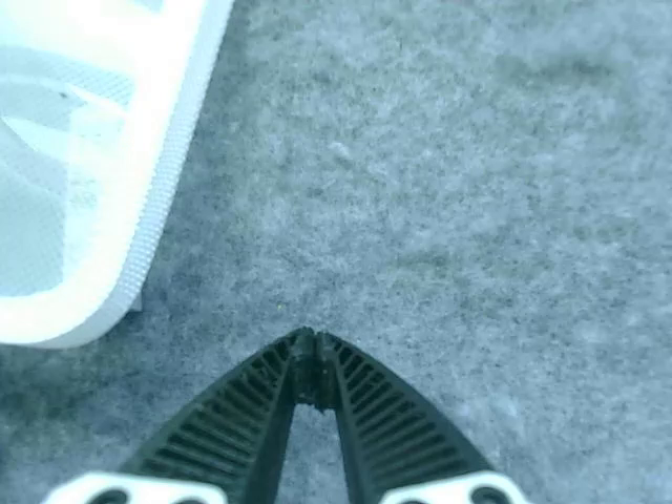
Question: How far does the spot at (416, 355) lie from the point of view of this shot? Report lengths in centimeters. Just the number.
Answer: 13.5

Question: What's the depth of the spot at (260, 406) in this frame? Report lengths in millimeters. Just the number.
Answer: 97

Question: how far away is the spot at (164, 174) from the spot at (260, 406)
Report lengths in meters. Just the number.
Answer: 0.058

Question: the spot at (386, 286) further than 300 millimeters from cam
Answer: no

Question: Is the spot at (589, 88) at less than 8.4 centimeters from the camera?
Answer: no

